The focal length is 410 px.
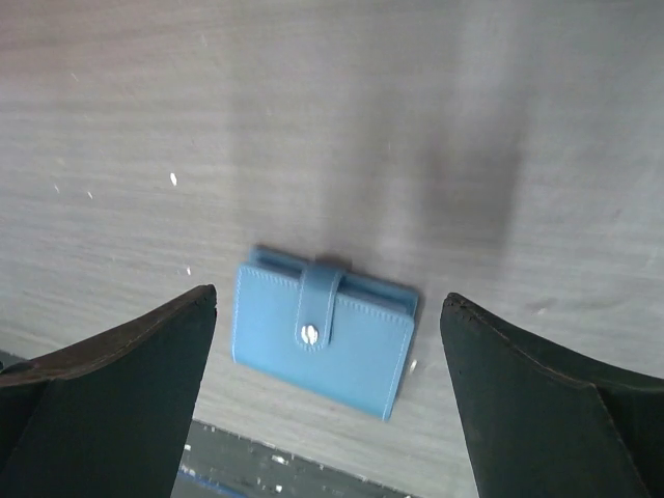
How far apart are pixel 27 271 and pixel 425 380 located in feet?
1.122

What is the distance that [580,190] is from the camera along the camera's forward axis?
17.7cm

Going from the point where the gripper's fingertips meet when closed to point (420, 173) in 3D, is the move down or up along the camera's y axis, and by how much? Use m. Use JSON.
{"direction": "up", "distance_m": 0.055}

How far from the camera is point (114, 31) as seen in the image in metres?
0.244

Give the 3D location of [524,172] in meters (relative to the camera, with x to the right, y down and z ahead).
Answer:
(0.087, -0.034, 0.183)

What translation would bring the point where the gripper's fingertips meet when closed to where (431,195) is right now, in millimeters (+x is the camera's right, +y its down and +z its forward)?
(51, -44, 52)

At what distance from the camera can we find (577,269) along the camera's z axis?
18.6cm

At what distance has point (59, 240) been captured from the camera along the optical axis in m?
0.319

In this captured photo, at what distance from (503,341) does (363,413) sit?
18.4 centimetres

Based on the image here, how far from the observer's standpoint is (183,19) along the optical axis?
0.225 m

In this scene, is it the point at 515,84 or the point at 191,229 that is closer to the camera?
the point at 515,84

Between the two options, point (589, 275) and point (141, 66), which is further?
point (141, 66)

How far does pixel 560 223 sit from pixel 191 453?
0.325m

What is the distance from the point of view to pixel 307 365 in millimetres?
237

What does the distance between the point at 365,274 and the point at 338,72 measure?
10.7cm

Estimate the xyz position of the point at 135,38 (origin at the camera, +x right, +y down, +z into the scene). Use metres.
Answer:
(-0.118, -0.125, 0.240)

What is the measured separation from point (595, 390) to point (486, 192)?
0.142 meters

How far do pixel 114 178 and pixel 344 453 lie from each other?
0.245m

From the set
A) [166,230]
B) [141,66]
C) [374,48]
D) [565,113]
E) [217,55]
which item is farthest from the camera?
[166,230]

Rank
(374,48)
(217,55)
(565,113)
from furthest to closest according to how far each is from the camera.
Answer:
(217,55), (374,48), (565,113)

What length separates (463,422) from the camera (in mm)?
123

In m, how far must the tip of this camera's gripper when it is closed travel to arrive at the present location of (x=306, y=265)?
0.087

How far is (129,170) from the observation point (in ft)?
0.889

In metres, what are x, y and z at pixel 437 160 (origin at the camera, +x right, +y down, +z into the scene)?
(0.050, -0.043, 0.196)

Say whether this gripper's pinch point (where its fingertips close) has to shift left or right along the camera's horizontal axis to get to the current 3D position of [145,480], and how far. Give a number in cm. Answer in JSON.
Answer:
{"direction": "left", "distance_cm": 4.2}

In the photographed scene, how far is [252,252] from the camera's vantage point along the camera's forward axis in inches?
9.91

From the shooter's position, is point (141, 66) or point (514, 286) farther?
point (141, 66)
